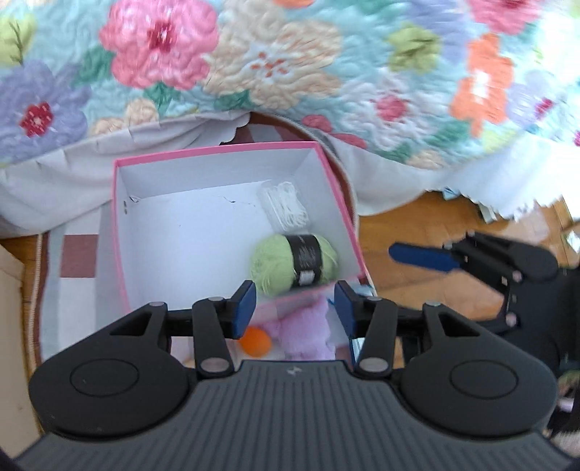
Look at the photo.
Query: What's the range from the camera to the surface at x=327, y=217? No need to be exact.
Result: 16 inches
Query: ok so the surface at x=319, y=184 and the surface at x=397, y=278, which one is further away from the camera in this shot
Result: the surface at x=397, y=278
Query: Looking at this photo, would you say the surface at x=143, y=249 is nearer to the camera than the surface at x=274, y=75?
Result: no
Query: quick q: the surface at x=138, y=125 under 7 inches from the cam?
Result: no
